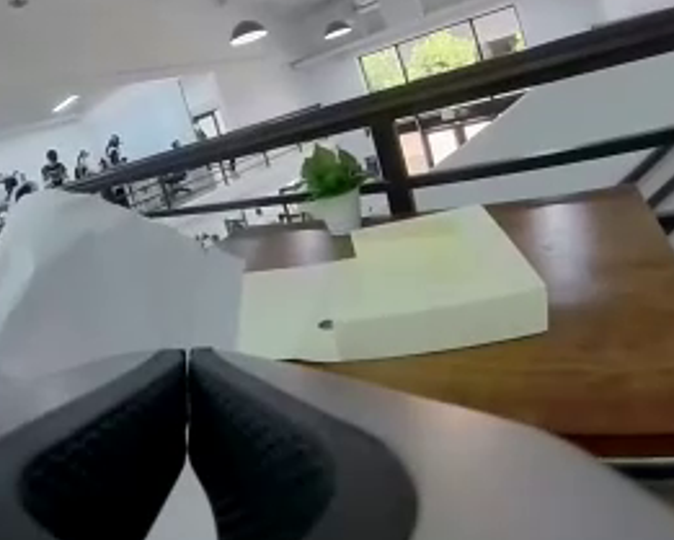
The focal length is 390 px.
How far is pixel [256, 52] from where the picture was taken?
It's about 537.4 centimeters away.

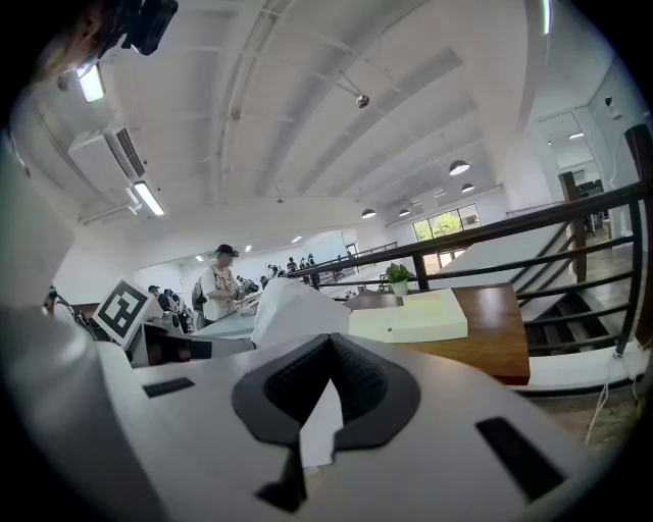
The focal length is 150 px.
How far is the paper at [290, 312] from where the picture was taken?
It's about 22.5 centimeters away.

